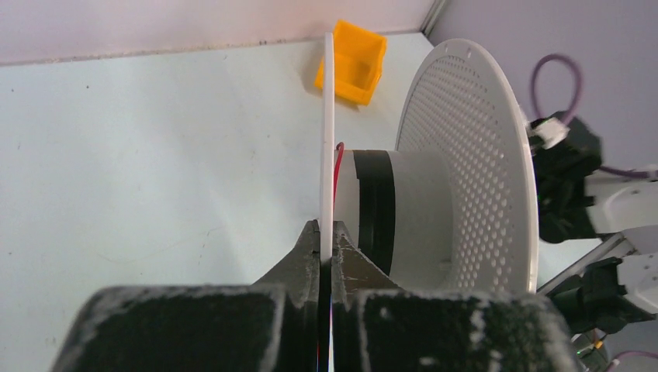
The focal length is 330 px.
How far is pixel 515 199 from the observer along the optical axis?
11.2cm

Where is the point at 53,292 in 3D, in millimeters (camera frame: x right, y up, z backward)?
(-335, -128, -398)

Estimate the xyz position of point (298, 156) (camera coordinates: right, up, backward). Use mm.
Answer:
(-60, 53, -608)

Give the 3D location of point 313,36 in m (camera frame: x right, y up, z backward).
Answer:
(-0.046, 0.373, -0.830)

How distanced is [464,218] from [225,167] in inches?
18.64

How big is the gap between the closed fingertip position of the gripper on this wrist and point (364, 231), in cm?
2.1

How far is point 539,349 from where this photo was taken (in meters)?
0.031

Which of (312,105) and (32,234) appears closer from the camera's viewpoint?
(32,234)

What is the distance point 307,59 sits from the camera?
76.1 cm

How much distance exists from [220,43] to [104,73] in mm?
236

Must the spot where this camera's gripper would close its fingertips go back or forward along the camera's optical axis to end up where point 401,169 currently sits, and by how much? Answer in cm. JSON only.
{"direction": "forward", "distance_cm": 2.5}

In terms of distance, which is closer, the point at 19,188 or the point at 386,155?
the point at 386,155

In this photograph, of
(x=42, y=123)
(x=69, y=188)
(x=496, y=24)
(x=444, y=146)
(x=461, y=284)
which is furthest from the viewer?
(x=496, y=24)

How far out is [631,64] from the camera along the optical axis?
0.638m

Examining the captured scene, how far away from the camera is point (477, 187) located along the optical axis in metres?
0.136

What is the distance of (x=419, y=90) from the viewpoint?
204mm

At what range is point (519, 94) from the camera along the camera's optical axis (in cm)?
83.5

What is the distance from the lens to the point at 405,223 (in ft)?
0.526

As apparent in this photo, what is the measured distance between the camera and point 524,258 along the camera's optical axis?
0.105m

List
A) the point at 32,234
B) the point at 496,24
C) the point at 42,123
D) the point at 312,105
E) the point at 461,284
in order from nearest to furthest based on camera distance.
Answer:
the point at 461,284 < the point at 32,234 < the point at 42,123 < the point at 312,105 < the point at 496,24

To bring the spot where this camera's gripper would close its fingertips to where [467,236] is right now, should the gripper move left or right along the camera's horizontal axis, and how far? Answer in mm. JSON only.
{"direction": "right", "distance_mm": 59}

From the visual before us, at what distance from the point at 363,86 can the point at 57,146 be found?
1.880 feet

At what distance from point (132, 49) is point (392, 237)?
69.0 cm

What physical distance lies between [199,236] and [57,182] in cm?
21.2

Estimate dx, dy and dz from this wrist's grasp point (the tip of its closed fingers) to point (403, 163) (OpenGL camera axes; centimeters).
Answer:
(4.0, 3.1, -2.8)

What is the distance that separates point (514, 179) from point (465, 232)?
37 millimetres
